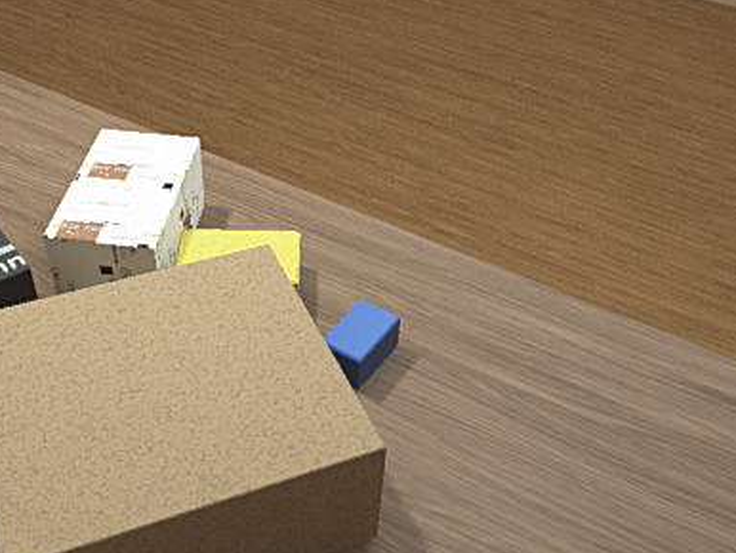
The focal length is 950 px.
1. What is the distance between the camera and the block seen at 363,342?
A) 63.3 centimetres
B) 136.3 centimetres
A
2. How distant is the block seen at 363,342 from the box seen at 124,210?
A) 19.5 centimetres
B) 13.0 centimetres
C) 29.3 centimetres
A
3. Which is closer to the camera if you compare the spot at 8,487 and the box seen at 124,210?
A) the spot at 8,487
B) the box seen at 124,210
A
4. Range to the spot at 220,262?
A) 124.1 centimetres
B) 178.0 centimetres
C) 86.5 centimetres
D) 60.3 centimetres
D
